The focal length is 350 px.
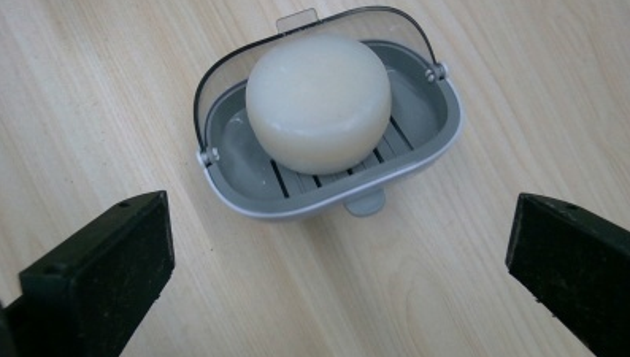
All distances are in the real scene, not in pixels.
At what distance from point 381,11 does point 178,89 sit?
0.455ft

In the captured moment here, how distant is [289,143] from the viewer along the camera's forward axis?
15.9 cm

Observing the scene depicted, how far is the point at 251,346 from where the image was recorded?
0.202 m

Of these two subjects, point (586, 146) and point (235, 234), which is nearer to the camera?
point (235, 234)

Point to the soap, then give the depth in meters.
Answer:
[318,102], 0.156 meters

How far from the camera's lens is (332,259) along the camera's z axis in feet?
0.691

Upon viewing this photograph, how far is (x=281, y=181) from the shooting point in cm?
17.6

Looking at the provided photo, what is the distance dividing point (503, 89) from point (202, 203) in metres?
0.209

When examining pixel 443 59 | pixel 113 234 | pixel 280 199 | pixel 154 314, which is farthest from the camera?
pixel 443 59

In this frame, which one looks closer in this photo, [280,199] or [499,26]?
[280,199]

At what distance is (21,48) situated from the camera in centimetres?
20.1

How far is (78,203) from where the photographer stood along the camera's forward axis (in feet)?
0.649

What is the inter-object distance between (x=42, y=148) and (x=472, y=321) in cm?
28.3

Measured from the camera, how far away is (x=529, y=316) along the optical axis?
0.223 m

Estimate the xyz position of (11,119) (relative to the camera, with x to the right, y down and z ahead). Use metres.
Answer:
(-0.179, -0.035, 0.198)

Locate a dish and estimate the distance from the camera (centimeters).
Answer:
(416, 161), 16.8 centimeters

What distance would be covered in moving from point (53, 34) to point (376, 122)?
20.2 cm

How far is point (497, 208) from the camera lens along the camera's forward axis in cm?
22.7

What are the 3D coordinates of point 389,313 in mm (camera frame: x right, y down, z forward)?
(46, 83, 212)
